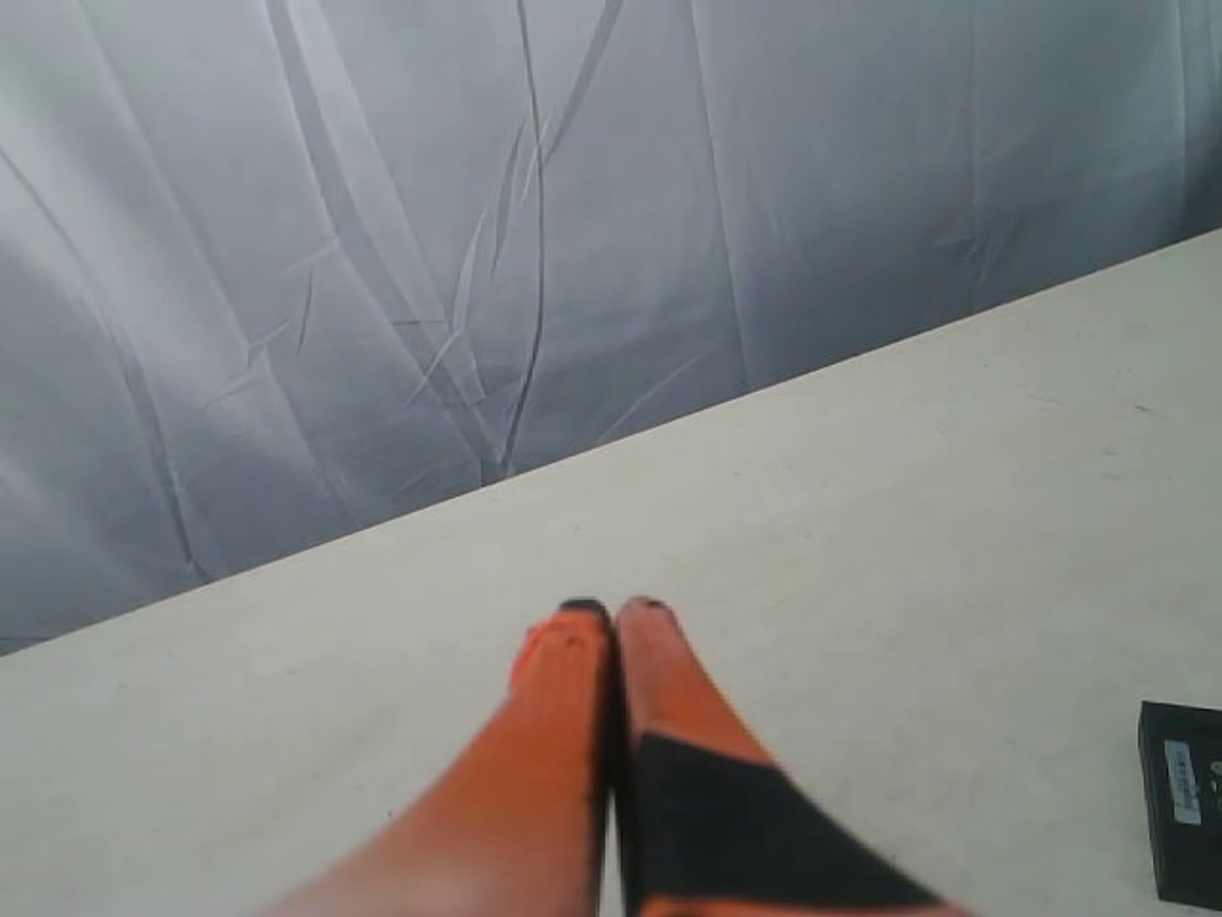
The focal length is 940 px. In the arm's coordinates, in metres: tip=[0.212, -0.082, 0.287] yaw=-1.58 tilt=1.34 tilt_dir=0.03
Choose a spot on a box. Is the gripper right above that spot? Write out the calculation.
Box: at (1186, 805)
Going straight down, the gripper lands: below the picture
Gap right in the picture ≈ 0.191 m
Gap up in the picture ≈ 0.152 m
Picture right, in the arm's axes = (cos(yaw), sin(yaw)) = (cos(-1.58), sin(-1.58)) = (-0.009, -1.000)
Picture up, in the arm's axes = (-sin(yaw), cos(yaw)) = (1.000, -0.009)
Move = gap right × picture right + gap up × picture up = 0.191 × (-0.009, -1.000) + 0.152 × (1.000, -0.009) = (0.150, -0.192) m
New position = tip + move = (0.212, -0.082) + (0.150, -0.192) = (0.362, -0.274) m
Distance to move = √(0.150² + (-0.192)²) = 0.244 m
Lined up (within 0.02 m)? 0.244 ≥ 0.02, so no
